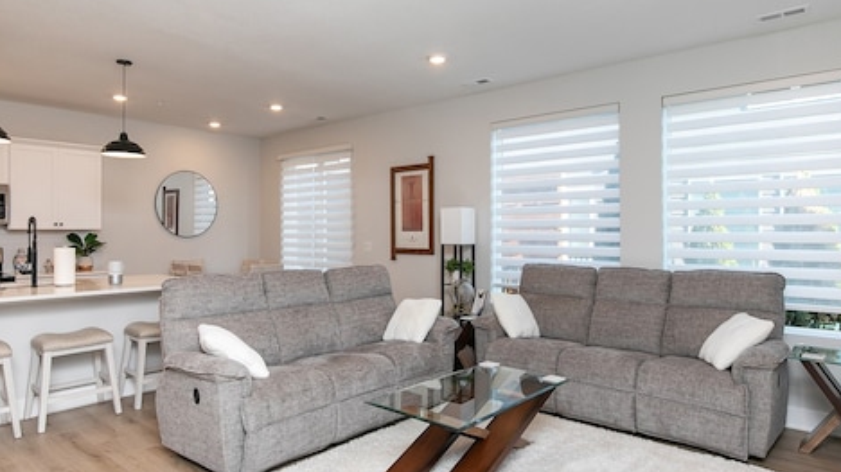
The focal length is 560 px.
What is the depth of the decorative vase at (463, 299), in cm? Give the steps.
Opposite edges: (462, 277), (461, 316)
True size ≈ 36.7 cm
Apparent size = sqrt((462 - 461)^2 + (316 - 277)^2) = 39 px
Depth = focal length * true size / apparent size = 560 * 36.7 / 39 = 527.0 cm
